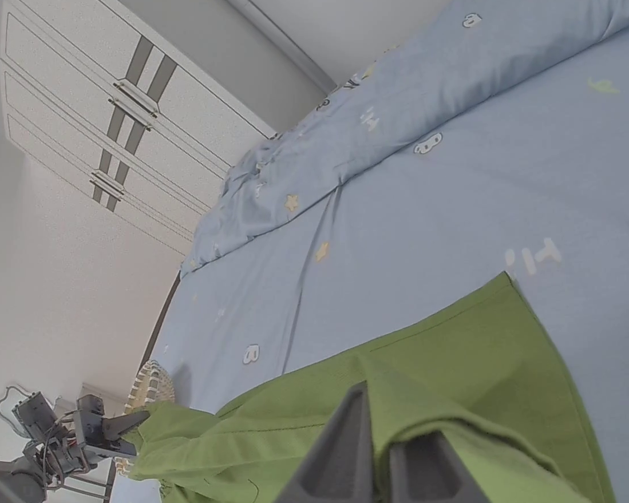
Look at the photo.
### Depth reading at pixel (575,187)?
19.1cm

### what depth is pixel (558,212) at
19.7cm

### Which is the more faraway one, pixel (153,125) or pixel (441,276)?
Pixel (153,125)

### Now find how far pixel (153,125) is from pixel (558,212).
149.5cm

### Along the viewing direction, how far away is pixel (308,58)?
131.0cm

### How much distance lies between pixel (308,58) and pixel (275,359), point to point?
142.3cm

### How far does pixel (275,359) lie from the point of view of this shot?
41.3cm

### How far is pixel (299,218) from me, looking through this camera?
59.9cm

